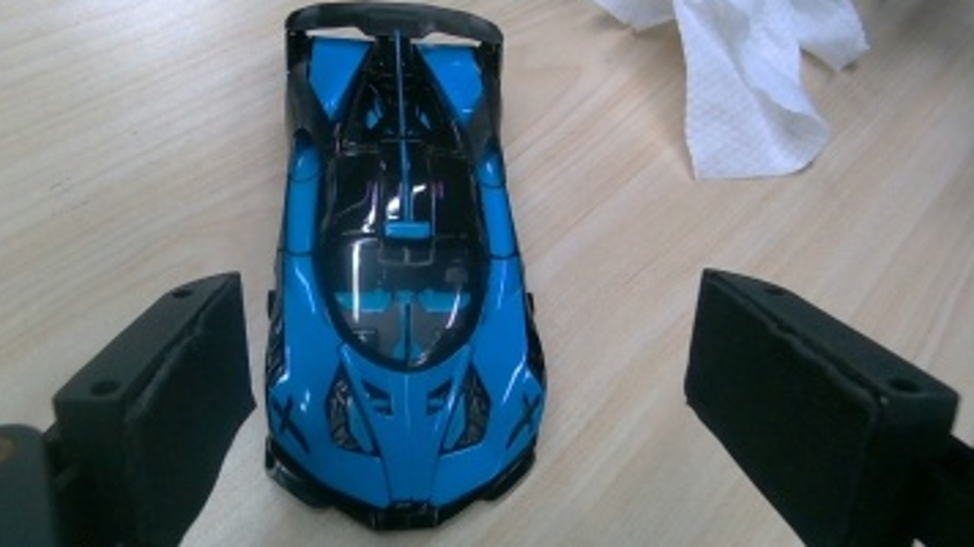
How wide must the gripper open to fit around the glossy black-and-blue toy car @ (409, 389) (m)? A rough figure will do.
0.06 meters
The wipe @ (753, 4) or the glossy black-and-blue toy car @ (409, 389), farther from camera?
The wipe
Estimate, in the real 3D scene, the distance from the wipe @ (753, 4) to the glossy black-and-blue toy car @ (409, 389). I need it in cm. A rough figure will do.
23 centimeters
